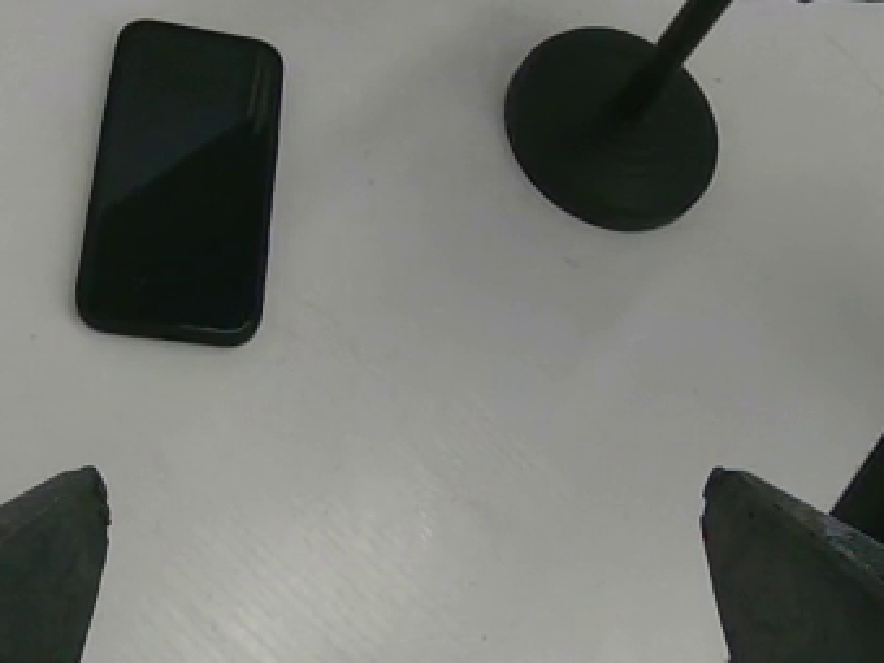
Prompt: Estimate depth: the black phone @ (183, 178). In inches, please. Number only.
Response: 17.1

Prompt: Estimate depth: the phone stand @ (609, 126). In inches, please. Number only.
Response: 19.5

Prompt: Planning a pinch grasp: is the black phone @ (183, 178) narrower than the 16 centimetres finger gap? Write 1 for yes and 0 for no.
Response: 1

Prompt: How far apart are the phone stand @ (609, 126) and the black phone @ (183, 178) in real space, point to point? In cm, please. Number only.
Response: 20.7

